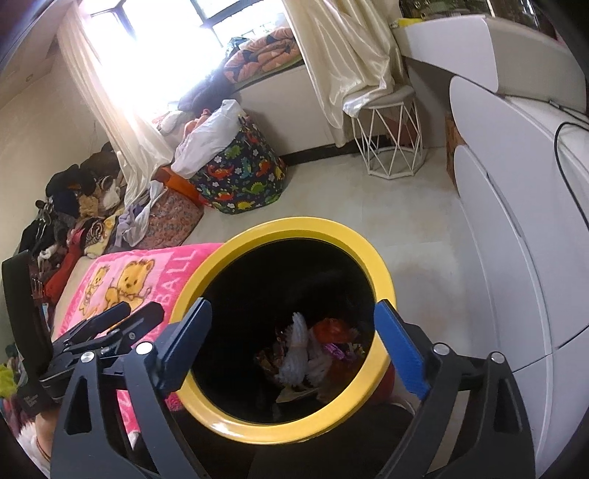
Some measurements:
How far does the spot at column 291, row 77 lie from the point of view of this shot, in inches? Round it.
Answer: 40 in
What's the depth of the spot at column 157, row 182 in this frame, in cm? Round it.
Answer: 138 cm
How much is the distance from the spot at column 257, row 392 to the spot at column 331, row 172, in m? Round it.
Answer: 1.23 m
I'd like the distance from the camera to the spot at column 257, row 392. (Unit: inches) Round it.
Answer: 12 in
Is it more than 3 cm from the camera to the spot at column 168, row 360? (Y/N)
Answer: Y
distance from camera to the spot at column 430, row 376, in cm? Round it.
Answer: 6 cm
